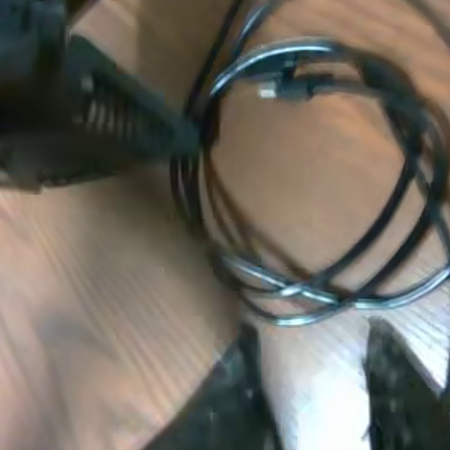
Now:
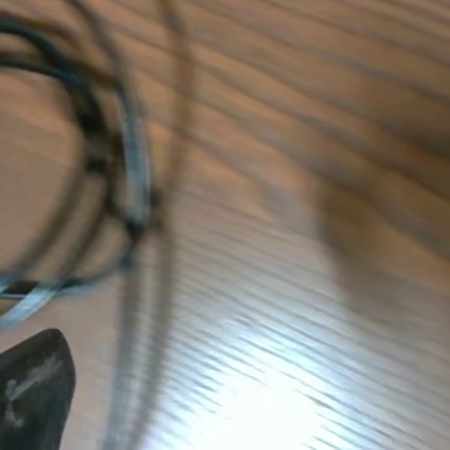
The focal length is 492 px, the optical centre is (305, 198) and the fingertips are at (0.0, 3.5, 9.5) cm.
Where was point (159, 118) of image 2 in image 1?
out of view
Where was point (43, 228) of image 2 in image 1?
[356, 239]
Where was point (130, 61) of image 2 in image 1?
out of view
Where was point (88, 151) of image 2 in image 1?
[407, 168]
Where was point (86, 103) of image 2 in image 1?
[410, 125]
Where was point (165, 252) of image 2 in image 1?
out of view
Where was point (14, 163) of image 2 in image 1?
[333, 171]
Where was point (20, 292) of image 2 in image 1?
[326, 296]
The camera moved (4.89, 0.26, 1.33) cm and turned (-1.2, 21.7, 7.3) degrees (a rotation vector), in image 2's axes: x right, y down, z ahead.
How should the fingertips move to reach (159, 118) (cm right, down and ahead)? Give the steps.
Match in image 1: out of view, so can't triangulate
Depth ≈ 19.2 cm
Right of the camera = (x − centre x) × depth ÷ focal length = (159 − 305) × 19.2 ÷ 492 = -5.7 cm
Down from the camera = (y − centre y) × depth ÷ focal length = (118 − 198) × 19.2 ÷ 492 = -3.1 cm
Offset = (right, down, depth) − fingertips = (-5.7, -3.1, 19.2) − (0.0, 3.5, 9.5) = (-5.7, -6.6, 9.7) cm
Is that point where the fingertips would close? no
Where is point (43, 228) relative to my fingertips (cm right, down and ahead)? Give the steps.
Match in image 1: (356, 239)
Lens distortion: small
Without the rotation = (356, 239) rotated by (1.2, -21.7, -7.3) degrees = (171, 235)
Parallax in x = 171 − 43 = 128 px
Pixels from centre = 171 − 305 = -134 px
Depth = (focal length × move right − pixels from centre × move ahead) ÷ parallax = (492 × 4.89 − (-134) × 1.33) ÷ 128 = (2405.88 − (-178.22)) ÷ 128 = 2584.1 ÷ 128 = 20.2 cm
Right of the camera = (x − centre x) × depth ÷ focal length = (43 − 305) × 20.2 ÷ 492 = -10.8 cm
Down from the camera = (y − centre y) × depth ÷ focal length = (228 − 198) × 20.2 ÷ 492 = 1.2 cm
Offset = (right, down, depth) − fingertips = (-10.8, 1.2, 20.2) − (0.0, 3.5, 9.5) = (-10.8, -2.3, 10.7) cm
Is that point where the fingertips would close? no
